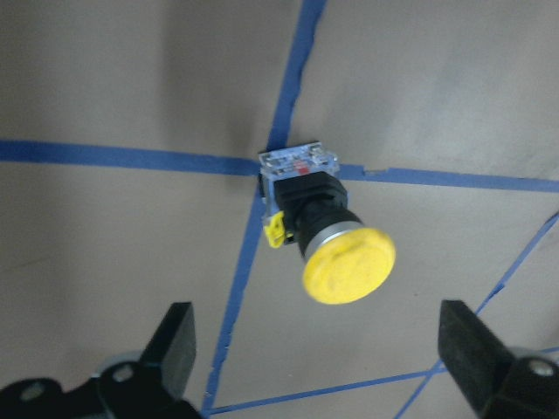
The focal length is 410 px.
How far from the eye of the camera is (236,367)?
0.319 metres

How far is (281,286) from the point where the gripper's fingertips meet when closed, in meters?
0.117

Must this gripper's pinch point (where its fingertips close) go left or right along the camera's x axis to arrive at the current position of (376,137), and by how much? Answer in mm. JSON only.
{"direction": "right", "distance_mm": 36}

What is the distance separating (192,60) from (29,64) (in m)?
0.059

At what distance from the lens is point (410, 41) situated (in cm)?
18.9

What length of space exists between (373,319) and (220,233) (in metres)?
0.170

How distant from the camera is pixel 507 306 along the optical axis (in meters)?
0.396

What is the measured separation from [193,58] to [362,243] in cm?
10.0

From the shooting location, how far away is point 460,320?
0.125 metres

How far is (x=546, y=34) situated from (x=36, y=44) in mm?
234

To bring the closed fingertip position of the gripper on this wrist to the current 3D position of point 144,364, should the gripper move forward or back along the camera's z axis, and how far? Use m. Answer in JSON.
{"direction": "back", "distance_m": 0.057}

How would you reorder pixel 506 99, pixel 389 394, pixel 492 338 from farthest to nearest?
pixel 389 394, pixel 506 99, pixel 492 338

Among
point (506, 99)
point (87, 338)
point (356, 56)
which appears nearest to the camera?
point (356, 56)

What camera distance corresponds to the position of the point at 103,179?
0.187 m

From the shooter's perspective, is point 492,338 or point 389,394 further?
point 389,394

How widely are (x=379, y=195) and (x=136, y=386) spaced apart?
0.609 feet

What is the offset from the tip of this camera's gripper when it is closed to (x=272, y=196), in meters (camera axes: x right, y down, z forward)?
(-0.018, -0.044, 0.037)

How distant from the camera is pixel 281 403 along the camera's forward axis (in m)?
0.380

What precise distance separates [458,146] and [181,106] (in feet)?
0.525

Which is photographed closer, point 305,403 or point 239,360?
point 239,360

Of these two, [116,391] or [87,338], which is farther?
[87,338]

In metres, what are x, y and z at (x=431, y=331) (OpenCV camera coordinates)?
(0.134, 0.115, 0.379)

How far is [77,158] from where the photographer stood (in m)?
0.177

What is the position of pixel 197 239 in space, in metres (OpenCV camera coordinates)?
(-0.049, 0.018, 0.227)

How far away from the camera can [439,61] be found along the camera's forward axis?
7.91 inches

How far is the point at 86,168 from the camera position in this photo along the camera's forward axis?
0.182m

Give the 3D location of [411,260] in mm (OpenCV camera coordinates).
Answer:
(92, 39, 300)
